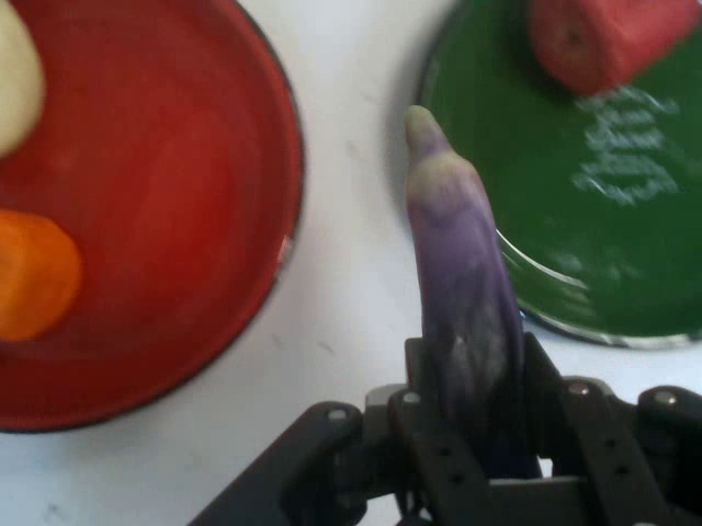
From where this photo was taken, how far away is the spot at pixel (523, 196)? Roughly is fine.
35 cm
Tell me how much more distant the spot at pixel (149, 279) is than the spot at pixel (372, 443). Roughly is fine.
21 cm
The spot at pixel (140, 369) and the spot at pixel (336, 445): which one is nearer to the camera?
the spot at pixel (336, 445)
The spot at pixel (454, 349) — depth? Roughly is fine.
16 cm
